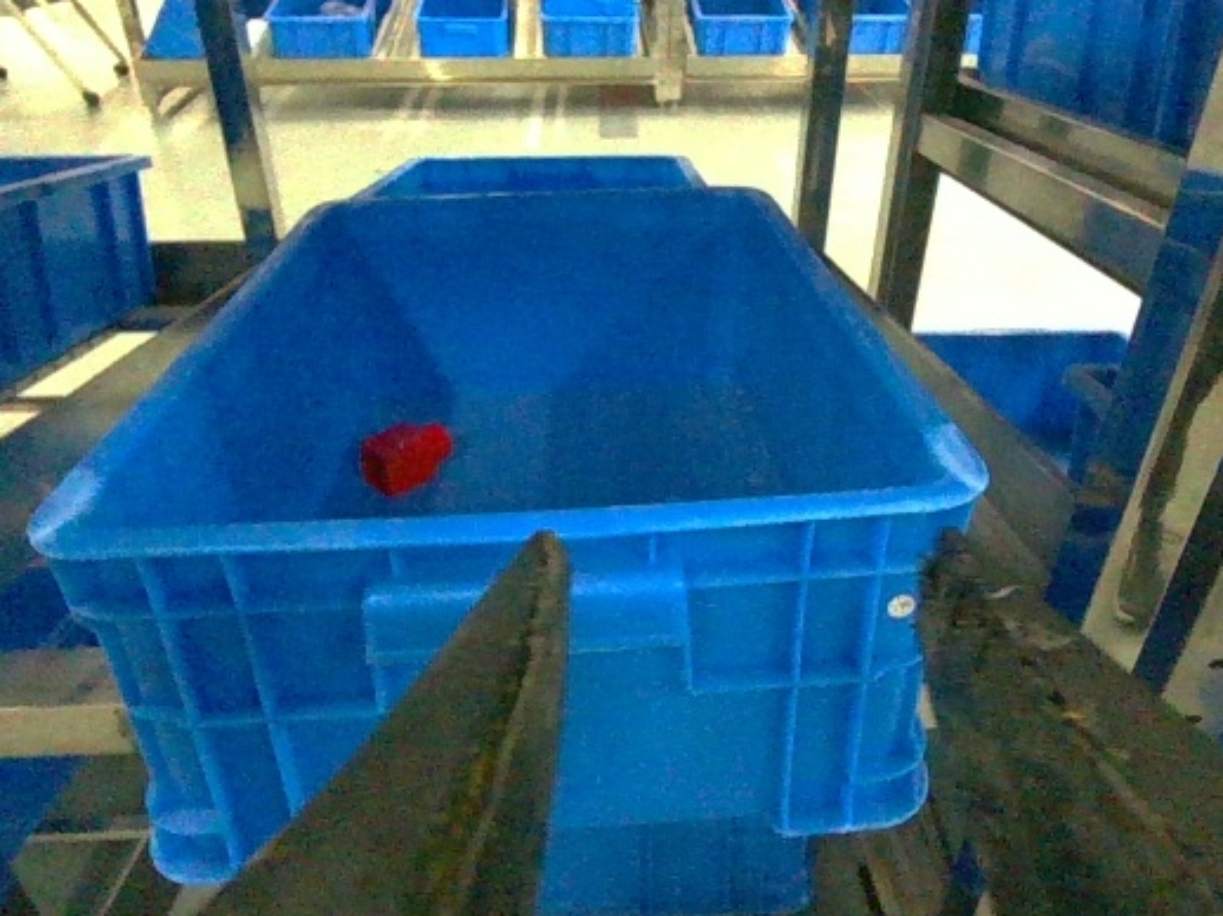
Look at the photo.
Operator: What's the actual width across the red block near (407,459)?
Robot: 2.2 inches
